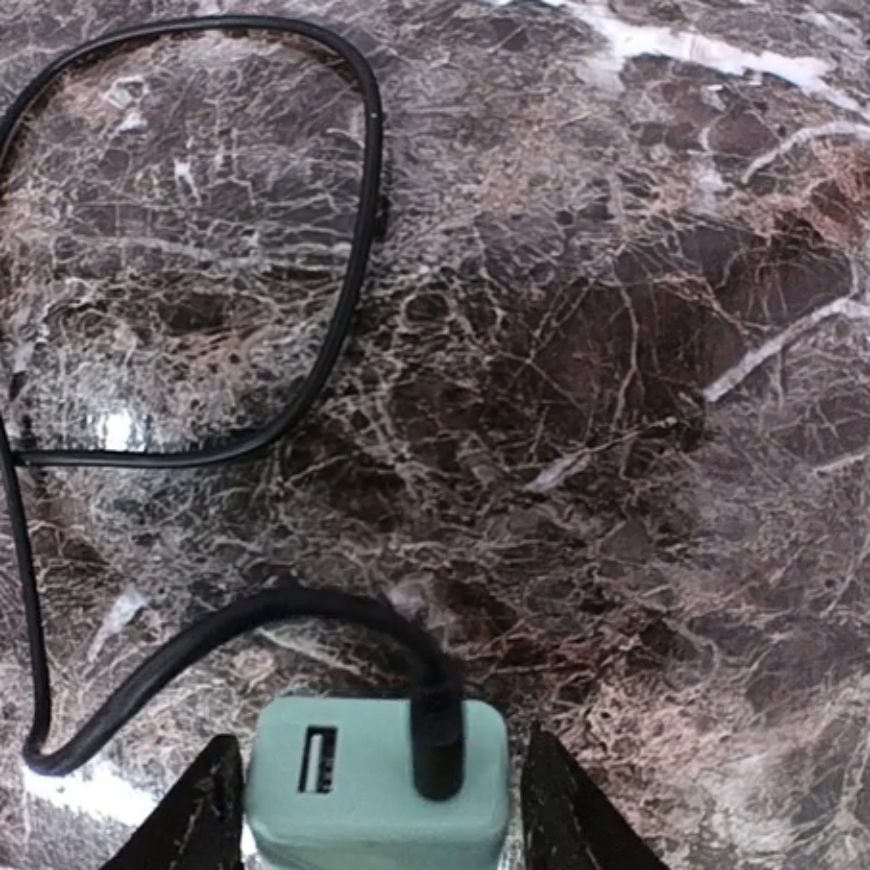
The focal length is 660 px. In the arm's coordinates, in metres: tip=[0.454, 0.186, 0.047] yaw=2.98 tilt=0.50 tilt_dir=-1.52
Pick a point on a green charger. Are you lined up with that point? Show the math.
Green charger: pixel (340, 819)
Going straight down, the gripper lands at: (381, 764)
Offset right in the image ≈ -0.004 m
Offset up in the image ≈ -0.004 m
Image right, in the arm's axes = (cos(yaw), sin(yaw)) = (cos(2.98), sin(2.98)) = (-0.987, 0.161)
Image up, in the arm's axes = (-sin(yaw), cos(yaw)) = (-0.161, -0.987)
Move = offset right · image right + offset up · image up = -0.004 · (-0.987, 0.161) + (-0.004) · (-0.161, -0.987) = (0.005, 0.003) m
New position = tip + move = (0.454, 0.186) + (0.005, 0.003) = (0.459, 0.189) m
Distance to move = √(0.005² + 0.003²) = 0.006 m
Lined up (within 0.02 m)? 0.006 < 0.02, so yes
